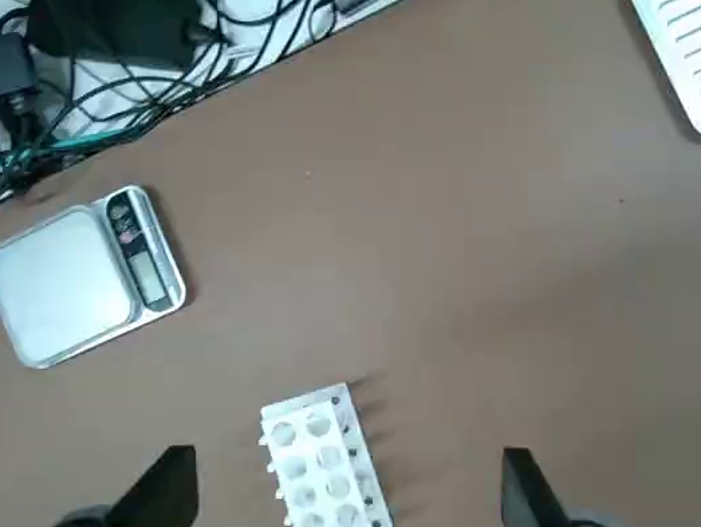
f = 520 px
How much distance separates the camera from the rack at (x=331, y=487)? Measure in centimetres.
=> About 47.3 cm.
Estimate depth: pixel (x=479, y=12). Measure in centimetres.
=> Roughly 56.0 cm from the viewpoint.
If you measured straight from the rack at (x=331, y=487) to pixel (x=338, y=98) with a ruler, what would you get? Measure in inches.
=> 15.8 in
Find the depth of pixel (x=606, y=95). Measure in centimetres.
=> Somewhere near 53.8 cm.
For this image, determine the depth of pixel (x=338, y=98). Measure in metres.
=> Pixel (x=338, y=98) sits about 0.580 m away.
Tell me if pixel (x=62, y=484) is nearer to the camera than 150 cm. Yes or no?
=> yes
